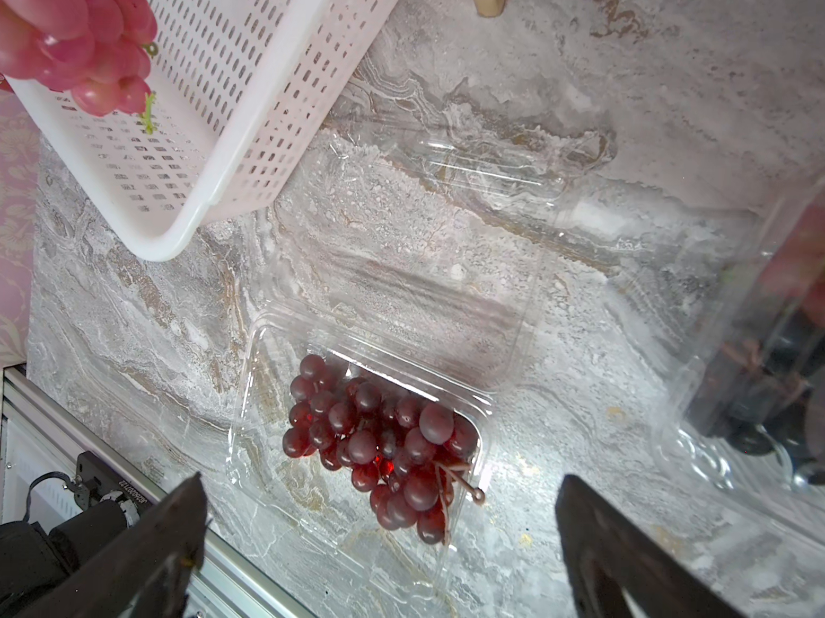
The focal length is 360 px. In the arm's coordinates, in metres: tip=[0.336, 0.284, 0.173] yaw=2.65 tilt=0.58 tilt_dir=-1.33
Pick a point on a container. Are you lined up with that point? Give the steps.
Container: pixel (775, 431)
Going straight down, the gripper lands at: (473, 365)
Error right in the image ~ 0.135 m
Error up in the image ~ -0.007 m
Image right, in the arm's axes = (cos(yaw), sin(yaw)) = (cos(2.65), sin(2.65)) = (-0.882, 0.472)
Image up, in the arm's axes = (-sin(yaw), cos(yaw)) = (-0.472, -0.882)
Move = error right * image right + error up * image up = 0.135 * (-0.882, 0.472) + (-0.007) * (-0.472, -0.882) = (-0.116, 0.070) m
Target = tip + move = (0.336, 0.284) + (-0.116, 0.070) = (0.220, 0.354) m
Length of the move = sqrt((-0.116)**2 + 0.070**2) = 0.135 m
Lined up (within 0.02 m)? 0.135 >= 0.02, so no
